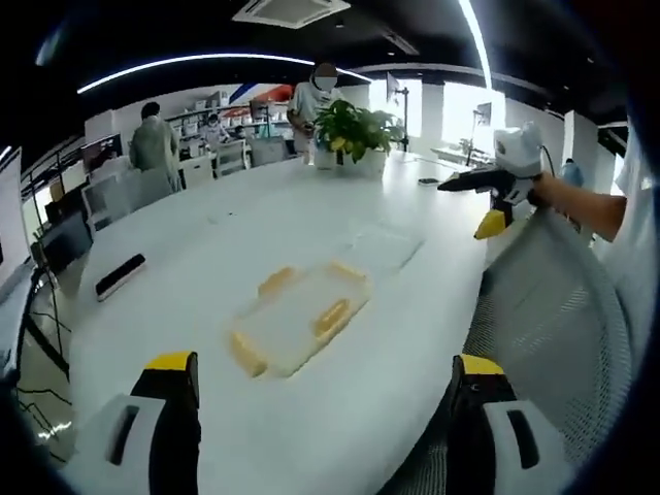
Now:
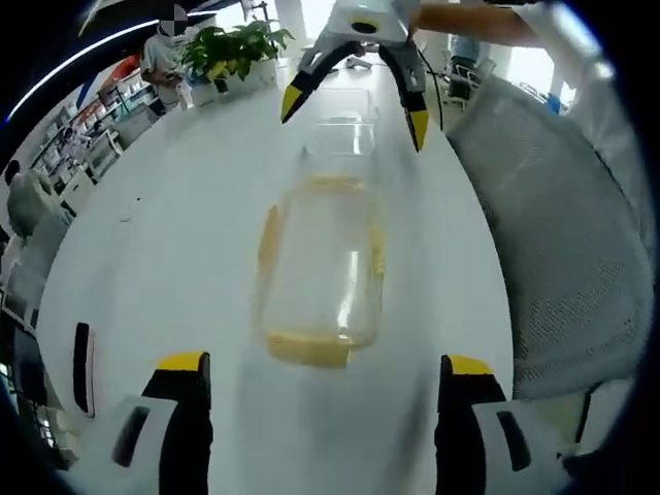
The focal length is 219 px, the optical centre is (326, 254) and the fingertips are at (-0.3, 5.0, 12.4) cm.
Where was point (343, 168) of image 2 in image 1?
[366, 268]
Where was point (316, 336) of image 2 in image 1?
[258, 352]
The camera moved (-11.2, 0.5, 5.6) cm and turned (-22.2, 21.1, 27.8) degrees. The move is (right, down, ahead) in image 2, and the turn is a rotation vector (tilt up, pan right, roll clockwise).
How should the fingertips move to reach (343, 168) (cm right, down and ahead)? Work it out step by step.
Same point in image 1: (366, 268)
Lens distortion: small
Without the rotation = (366, 268) rotated by (22.2, -21.1, -27.8) degrees = (267, 181)
Parallax in x = 267 − 343 = -76 px
Pixels from centre = 267 − 326 = -59 px
Depth = (focal length × move right − pixels from centre × move ahead) / parallax = (219 × (-11.2) − (-59) × 5.6) / (-76) = (-2452.8 − (-330.4)) / (-76) = -2122.4 / (-76) = 27.9 cm
Right of the camera ≈ 2.3 cm
Down from the camera ≈ -11.7 cm
From the fingertips = (right, down, depth) − fingertips = (2.3, -11.7, 27.9) − (-0.3, 5.0, 12.4) = (2.6, -16.7, 15.5) cm
Would closing now pinch that exact spot? no
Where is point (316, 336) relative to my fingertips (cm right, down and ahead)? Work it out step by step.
Same point in image 1: (258, 352)
Lens distortion: significant, but it mostly cancels in the depth
Without the rotation = (258, 352) rotated by (22.2, -21.1, -27.8) degrees = (211, 311)
Parallax in x = 211 − 316 = -105 px
Pixels from centre = 211 − 326 = -115 px
Depth = (focal length × move right − pixels from centre × move ahead) / parallax = (219 × (-11.2) − (-115) × 5.6) / (-105) = (-2452.8 − (-644)) / (-105) = -1808.8 / (-105) = 17.2 cm
Right of the camera ≈ -0.8 cm
Down from the camera ≈ 6.7 cm
From the fingertips = (right, down, depth) − fingertips = (-0.8, 6.7, 17.2) − (-0.3, 5.0, 12.4) = (-0.5, 1.7, 4.8) cm
Would closing now pinch that exact spot? no
